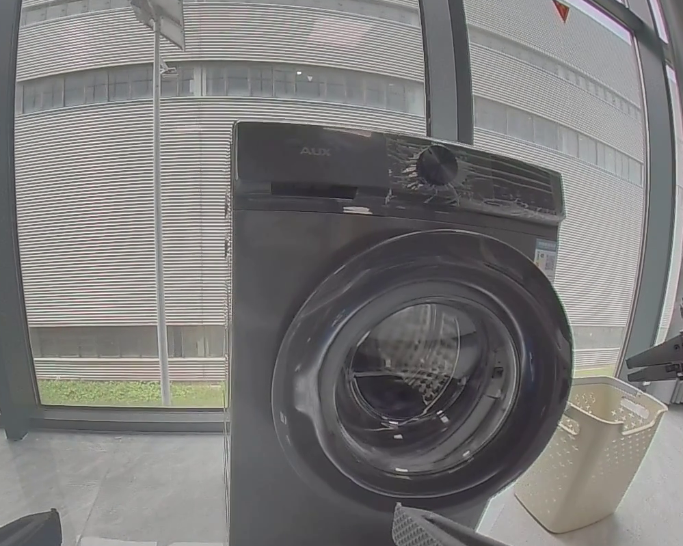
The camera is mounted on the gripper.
Input: Now determine: pixel (x=103, y=281) or pixel (x=297, y=479), which is farther from the camera?
Output: For pixel (x=103, y=281) versus pixel (x=297, y=479), the deeper object is pixel (x=103, y=281).
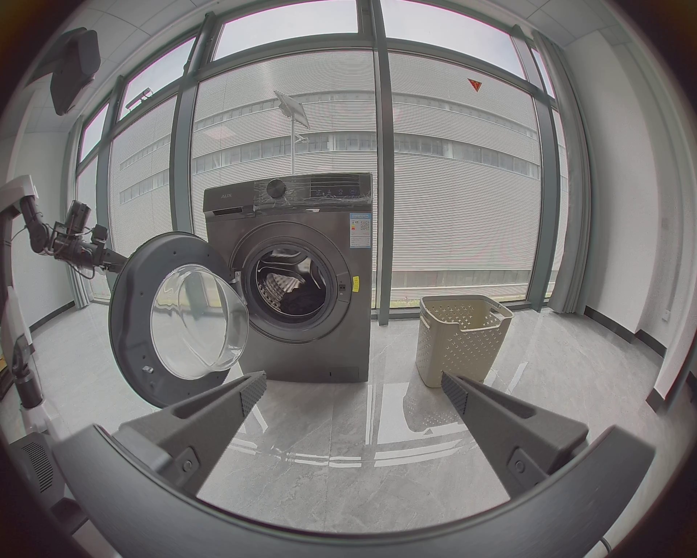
Input: Now determine: pixel (x=434, y=198) or pixel (x=392, y=362), which is farther from the camera?
Output: For pixel (x=434, y=198) versus pixel (x=392, y=362), the deeper object is pixel (x=434, y=198).
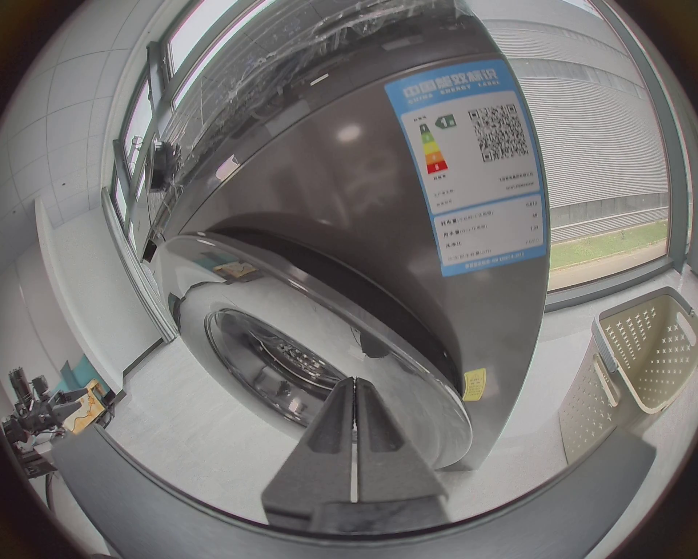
Input: Now determine: pixel (x=456, y=177) or pixel (x=338, y=212), which is farther from the camera?
Output: For pixel (x=456, y=177) versus pixel (x=338, y=212), the deeper object is pixel (x=338, y=212).
